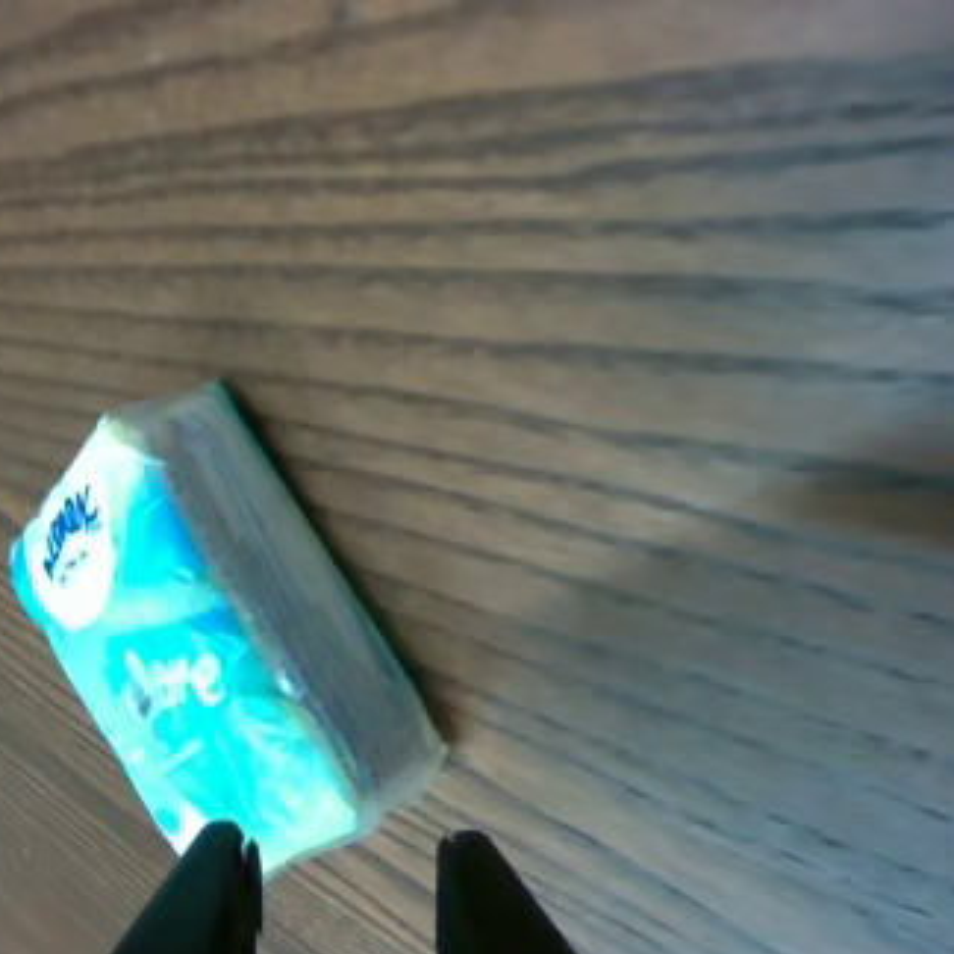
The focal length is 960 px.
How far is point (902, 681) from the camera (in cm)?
10.8
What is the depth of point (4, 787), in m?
0.27
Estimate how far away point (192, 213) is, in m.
0.16
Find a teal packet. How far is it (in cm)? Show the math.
Position in the image: (225, 658)
Edges: (89, 441), (340, 843)
Apparent size = sqrt((340 - 89)^2 + (843 - 441)^2) = 474 px
Real size ≈ 7.2 cm
Depth = focal length * real size / apparent size = 960 * 7.2 / 474 = 14.6 cm
